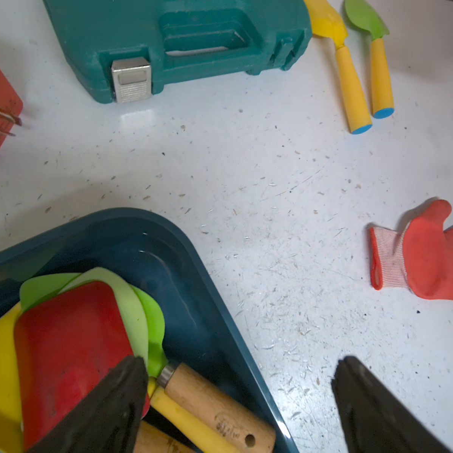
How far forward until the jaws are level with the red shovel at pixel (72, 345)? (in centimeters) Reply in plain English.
About 4.7 cm.
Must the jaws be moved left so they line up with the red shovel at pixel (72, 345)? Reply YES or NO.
YES
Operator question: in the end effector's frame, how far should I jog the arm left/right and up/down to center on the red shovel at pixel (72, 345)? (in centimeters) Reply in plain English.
You'd move 10.6 cm to the left and 4.7 cm down.
